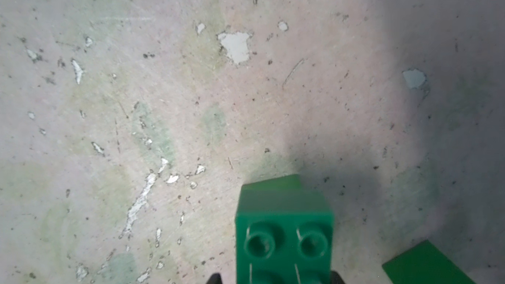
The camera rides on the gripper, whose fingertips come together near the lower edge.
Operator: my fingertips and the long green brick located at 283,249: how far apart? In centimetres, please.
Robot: 2.5
